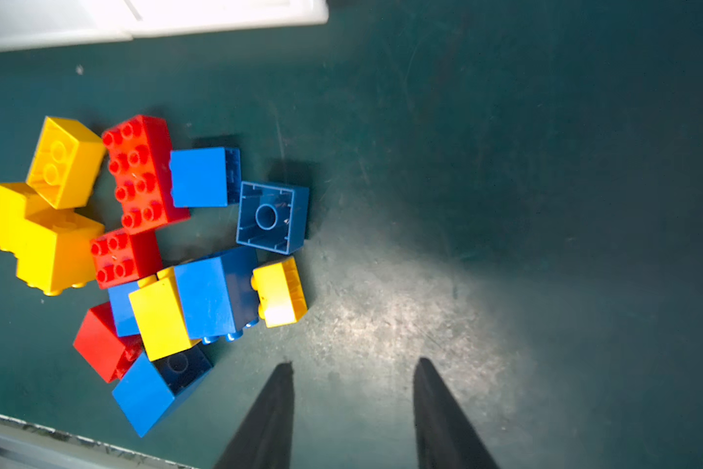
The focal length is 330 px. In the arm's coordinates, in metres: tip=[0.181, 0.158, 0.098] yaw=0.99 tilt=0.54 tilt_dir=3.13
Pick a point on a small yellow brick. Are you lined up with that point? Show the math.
Small yellow brick: at (280, 293)
Going straight down, the gripper lands at: (392, 289)
Gap right in the image ≈ -0.060 m
Gap up in the image ≈ -0.003 m
Image right, in the arm's axes = (cos(yaw), sin(yaw)) = (cos(0.99), sin(0.99)) = (0.549, 0.836)
Image up, in the arm's axes = (-sin(yaw), cos(yaw)) = (-0.836, 0.549)
Move = gap right × image right + gap up × image up = -0.060 × (0.549, 0.836) + (-0.003) × (-0.836, 0.549) = (-0.030, -0.052) m
Goal = tip + move = (0.181, 0.158) + (-0.030, -0.052) = (0.151, 0.106) m
Length of the move = √((-0.030)² + (-0.052)²) = 0.060 m
Lined up (within 0.02 m)? 0.060 ≥ 0.02, so no
